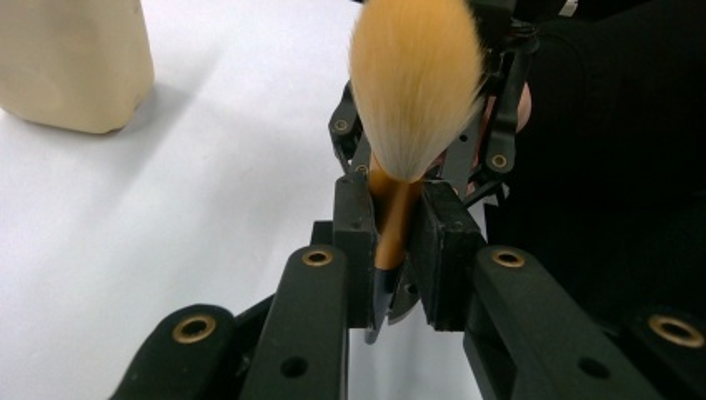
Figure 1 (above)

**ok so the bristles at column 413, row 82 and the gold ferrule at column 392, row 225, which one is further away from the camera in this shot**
the gold ferrule

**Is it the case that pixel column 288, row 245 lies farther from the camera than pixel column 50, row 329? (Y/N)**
Y

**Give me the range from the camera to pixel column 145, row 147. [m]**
0.267 meters

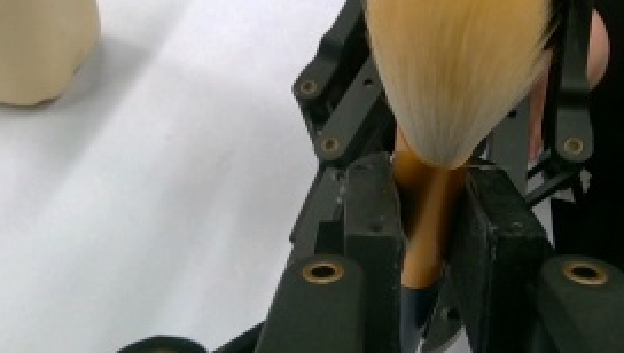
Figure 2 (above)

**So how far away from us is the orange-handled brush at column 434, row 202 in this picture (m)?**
0.095 meters

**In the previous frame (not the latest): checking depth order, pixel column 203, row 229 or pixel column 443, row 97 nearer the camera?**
pixel column 443, row 97

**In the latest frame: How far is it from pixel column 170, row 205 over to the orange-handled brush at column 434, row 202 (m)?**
0.197 meters

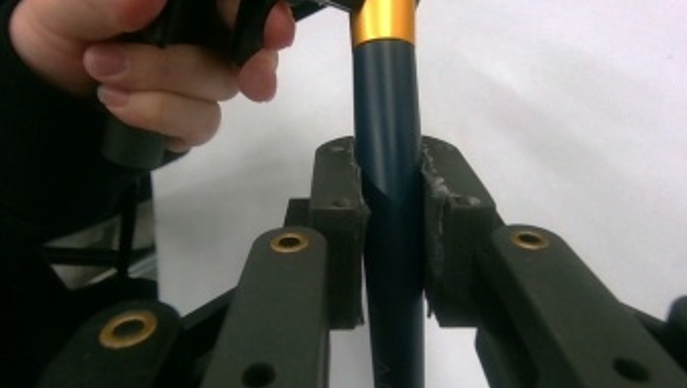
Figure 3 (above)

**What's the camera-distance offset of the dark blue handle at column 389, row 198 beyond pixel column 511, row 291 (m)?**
0.027 meters

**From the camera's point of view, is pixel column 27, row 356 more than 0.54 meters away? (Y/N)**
N

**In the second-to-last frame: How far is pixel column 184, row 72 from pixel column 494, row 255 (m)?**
0.280 meters

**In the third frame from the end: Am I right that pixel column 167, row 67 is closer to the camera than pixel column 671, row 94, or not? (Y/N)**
N

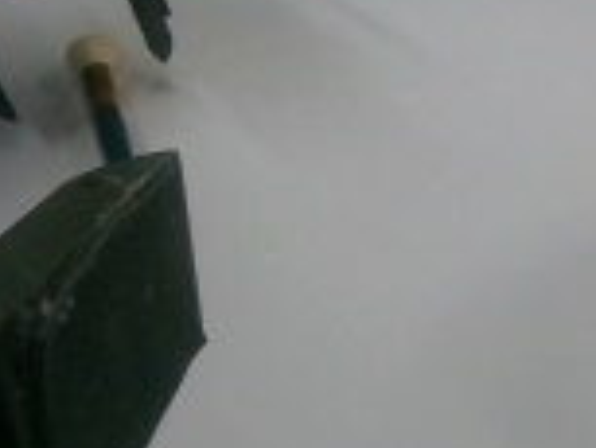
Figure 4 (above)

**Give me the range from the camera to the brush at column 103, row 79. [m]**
0.419 meters

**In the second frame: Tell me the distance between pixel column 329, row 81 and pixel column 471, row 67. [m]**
0.093 meters

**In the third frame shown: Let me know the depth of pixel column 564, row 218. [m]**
0.210 meters

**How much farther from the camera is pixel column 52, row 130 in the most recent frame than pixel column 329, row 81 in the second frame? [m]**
0.260 meters

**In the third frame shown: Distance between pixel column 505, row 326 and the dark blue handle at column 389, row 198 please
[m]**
0.035 meters

